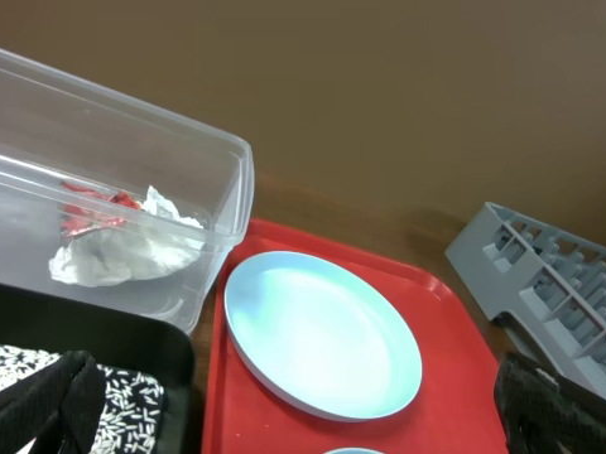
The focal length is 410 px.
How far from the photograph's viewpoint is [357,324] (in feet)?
1.313

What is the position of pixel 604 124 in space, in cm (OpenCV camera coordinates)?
(47.7, -16.3, 64.6)

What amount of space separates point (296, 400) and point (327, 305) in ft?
0.439

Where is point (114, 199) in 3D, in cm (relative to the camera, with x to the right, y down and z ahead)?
(-15.1, -2.2, 32.6)

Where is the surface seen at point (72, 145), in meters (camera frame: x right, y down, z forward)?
(-0.220, -0.078, 0.388)

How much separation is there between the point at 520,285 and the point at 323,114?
13.60 inches

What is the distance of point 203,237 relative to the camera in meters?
0.257

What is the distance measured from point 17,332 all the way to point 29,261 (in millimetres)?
77

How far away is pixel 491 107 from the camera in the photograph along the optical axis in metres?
0.611

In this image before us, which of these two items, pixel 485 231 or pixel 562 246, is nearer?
pixel 485 231

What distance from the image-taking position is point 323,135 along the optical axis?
1.984 ft

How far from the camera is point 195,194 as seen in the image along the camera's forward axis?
0.429 metres

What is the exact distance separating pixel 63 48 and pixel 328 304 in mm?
453

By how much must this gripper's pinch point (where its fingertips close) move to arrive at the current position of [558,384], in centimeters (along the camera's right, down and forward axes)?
(4.8, -0.5, -2.1)

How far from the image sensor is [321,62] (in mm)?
550

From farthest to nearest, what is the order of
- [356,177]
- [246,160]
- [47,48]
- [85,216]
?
[356,177]
[47,48]
[246,160]
[85,216]

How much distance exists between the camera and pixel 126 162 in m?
0.403

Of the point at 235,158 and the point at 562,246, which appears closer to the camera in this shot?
the point at 235,158

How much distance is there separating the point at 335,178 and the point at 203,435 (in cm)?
46.6

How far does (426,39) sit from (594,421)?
0.575 metres

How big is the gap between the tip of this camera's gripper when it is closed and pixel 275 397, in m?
0.218

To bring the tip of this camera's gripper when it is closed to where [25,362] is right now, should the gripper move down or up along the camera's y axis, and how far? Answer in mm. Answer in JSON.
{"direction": "down", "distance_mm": 47}

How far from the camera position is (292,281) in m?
0.412

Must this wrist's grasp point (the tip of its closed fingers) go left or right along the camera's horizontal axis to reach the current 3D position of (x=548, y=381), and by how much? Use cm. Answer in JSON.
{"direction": "right", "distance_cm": 4.8}

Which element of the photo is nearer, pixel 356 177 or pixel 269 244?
pixel 269 244

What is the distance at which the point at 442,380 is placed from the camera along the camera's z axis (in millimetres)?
386

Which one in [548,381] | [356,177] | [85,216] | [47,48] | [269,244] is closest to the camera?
[548,381]
